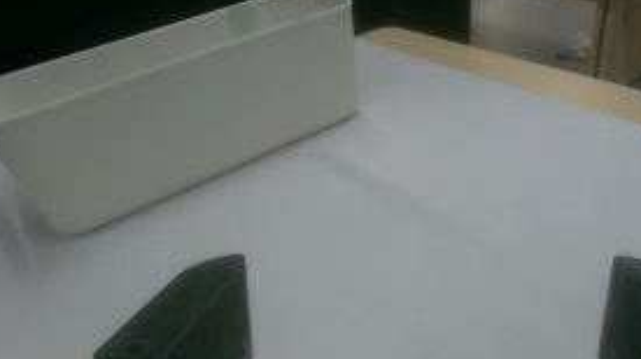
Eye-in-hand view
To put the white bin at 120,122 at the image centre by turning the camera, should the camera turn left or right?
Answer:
left
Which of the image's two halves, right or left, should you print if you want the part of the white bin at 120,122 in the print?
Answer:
left
